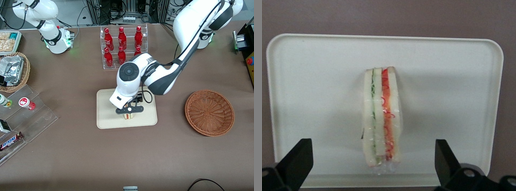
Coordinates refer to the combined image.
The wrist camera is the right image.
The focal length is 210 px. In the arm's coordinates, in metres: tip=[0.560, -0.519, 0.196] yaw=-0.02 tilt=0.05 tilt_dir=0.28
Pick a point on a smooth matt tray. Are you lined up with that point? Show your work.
Smooth matt tray: pixel (314, 83)
Going straight down, the gripper lands at: (377, 96)
Offset right in the picture ≈ -0.104 m
Offset up in the picture ≈ 0.013 m
Picture right, in the arm's axes = (cos(yaw), sin(yaw)) = (cos(-0.02), sin(-0.02)) = (1.000, -0.020)
Picture up, in the arm's axes = (-sin(yaw), cos(yaw)) = (0.020, 1.000)
Move = offset right × picture right + offset up × picture up = -0.104 × (1.000, -0.020) + 0.013 × (0.020, 1.000) = (-0.104, 0.015) m
New position = tip + move = (0.560, -0.519) + (-0.104, 0.015) = (0.456, -0.504) m
Length of the move = √((-0.104)² + 0.015²) = 0.105 m
Lined up (within 0.02 m)? 0.105 ≥ 0.02, so no
